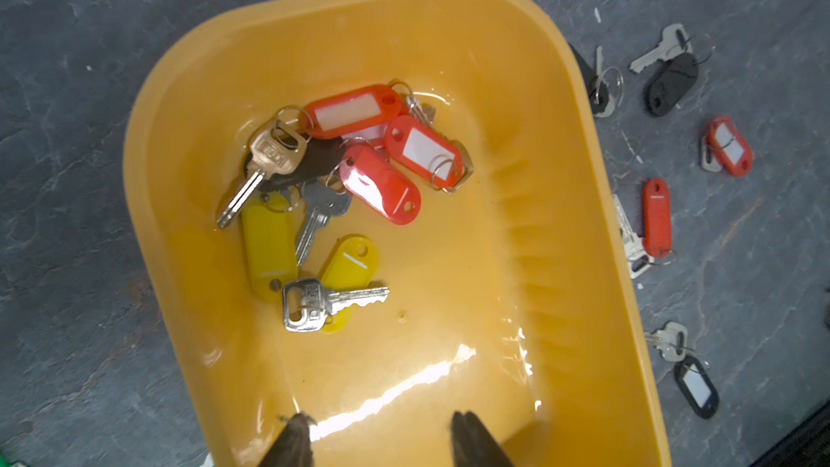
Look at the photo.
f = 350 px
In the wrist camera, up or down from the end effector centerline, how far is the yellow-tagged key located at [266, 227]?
0.016 m up.
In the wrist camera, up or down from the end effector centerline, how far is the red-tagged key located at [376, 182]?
0.031 m up.
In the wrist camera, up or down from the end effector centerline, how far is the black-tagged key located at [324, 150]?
0.046 m up.
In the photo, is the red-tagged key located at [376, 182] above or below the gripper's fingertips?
Above.
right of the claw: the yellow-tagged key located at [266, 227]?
No.
